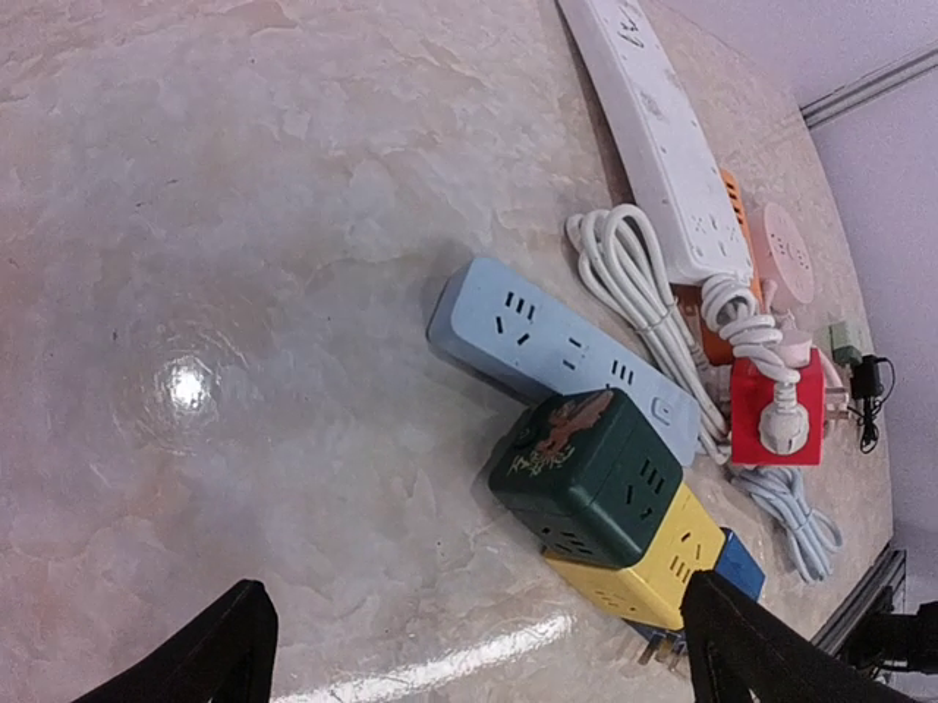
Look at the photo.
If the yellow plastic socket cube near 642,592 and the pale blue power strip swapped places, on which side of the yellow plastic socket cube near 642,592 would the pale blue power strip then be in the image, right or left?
Right

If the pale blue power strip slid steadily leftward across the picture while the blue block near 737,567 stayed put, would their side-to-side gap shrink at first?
No

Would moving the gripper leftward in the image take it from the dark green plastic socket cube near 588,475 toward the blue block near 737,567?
No

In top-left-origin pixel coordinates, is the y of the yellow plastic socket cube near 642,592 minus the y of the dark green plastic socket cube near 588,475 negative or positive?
Positive

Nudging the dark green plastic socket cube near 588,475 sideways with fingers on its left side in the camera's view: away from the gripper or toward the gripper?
Away from the gripper

